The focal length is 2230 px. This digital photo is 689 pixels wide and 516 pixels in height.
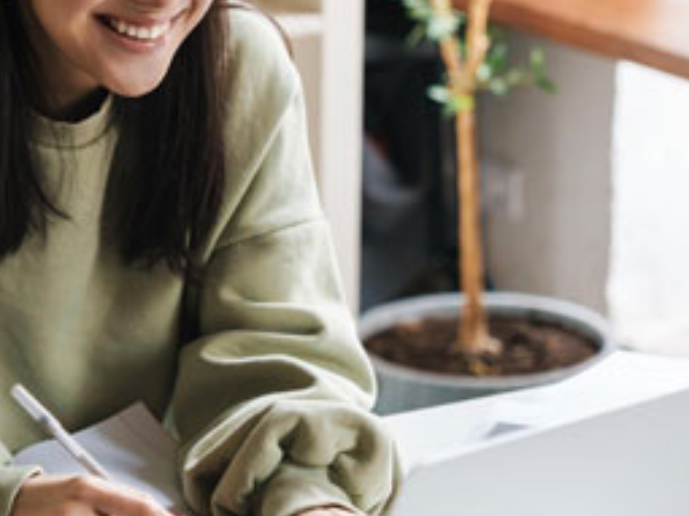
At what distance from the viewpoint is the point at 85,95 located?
164 cm

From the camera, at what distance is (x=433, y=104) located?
3.57 meters

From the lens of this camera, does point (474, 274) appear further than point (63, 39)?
Yes

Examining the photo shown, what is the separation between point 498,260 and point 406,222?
0.32m

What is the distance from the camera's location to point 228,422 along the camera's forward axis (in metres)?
1.53

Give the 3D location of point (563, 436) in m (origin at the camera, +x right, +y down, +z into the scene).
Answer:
(0.11, 0.09, 1.15)

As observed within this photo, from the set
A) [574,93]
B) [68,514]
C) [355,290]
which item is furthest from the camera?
[574,93]

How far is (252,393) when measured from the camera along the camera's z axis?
5.28ft

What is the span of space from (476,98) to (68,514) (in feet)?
8.09

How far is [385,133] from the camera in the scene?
3.59 metres

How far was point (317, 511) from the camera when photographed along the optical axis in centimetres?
142

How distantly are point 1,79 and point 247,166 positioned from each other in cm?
22

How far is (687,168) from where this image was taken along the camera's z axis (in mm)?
3670

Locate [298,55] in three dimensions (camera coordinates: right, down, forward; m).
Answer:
(-0.06, -0.26, 2.84)

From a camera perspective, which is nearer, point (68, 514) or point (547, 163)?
point (68, 514)

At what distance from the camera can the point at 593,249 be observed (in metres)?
3.65

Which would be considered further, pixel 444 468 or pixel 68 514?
pixel 68 514

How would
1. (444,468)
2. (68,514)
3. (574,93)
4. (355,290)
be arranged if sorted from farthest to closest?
(574,93) → (355,290) → (68,514) → (444,468)

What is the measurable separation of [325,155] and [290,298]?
1.19 m

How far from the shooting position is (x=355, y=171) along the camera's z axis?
2.89 meters

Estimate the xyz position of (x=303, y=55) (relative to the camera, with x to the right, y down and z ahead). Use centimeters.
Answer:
(-5, -26, 285)

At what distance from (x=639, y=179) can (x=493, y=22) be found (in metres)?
0.40

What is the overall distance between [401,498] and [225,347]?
548mm
